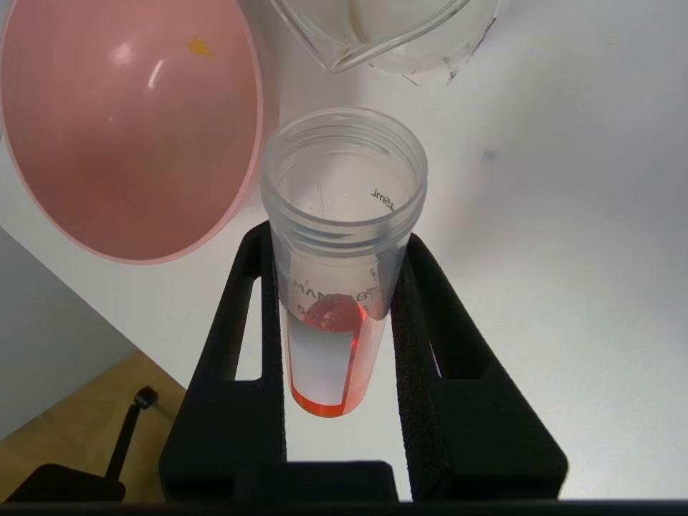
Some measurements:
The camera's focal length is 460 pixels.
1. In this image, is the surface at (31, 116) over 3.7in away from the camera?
yes
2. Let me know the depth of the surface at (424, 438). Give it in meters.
approx. 0.079m
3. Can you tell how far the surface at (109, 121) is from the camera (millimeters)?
approx. 261mm
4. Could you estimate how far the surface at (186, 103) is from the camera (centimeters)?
approx. 26.5cm
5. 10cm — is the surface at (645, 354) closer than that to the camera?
no
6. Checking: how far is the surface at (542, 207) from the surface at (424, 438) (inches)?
approx. 7.5in
